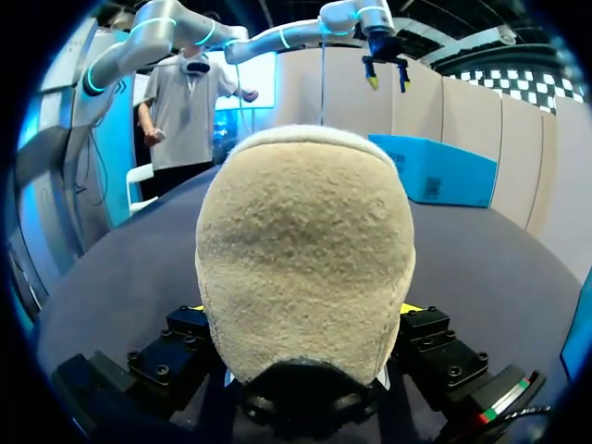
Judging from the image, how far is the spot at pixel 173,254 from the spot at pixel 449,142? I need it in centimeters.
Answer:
256.7
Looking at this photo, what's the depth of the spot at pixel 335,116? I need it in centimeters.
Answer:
165.1
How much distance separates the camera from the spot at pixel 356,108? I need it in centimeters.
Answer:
157.0
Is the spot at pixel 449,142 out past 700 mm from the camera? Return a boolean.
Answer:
True
